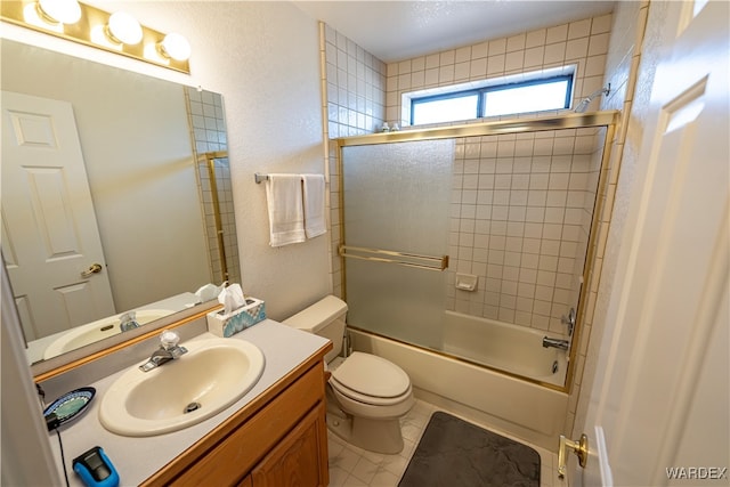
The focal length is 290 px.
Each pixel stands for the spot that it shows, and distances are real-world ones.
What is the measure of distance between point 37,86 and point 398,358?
84.4 inches

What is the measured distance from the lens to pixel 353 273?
2.21 m

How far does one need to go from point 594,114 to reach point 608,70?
0.65 meters

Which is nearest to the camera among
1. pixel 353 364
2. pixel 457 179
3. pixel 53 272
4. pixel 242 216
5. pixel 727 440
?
pixel 727 440

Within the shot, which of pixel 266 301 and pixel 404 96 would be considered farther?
pixel 404 96

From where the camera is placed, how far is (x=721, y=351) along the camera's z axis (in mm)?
276

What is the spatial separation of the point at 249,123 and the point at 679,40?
1.48 meters

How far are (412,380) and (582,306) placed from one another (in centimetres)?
116

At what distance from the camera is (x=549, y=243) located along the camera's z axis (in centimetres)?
212

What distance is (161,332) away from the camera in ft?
3.76

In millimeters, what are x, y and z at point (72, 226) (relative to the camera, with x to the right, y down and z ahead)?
(-933, -55, 923)

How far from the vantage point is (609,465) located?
0.51 metres

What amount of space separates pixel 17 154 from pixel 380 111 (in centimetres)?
217

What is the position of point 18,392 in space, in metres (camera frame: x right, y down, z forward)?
(-0.31, 0.13, 0.26)

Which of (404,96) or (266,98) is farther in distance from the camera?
(404,96)

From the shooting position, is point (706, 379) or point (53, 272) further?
point (53, 272)

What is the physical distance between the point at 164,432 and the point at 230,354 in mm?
388

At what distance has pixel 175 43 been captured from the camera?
3.59 feet

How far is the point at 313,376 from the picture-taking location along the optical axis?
3.83ft

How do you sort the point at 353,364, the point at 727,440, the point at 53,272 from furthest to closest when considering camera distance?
the point at 353,364
the point at 53,272
the point at 727,440

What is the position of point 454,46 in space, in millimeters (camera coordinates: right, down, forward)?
(651, -1436, 2107)

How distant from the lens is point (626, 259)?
60 centimetres

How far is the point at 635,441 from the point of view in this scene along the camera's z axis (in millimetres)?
421
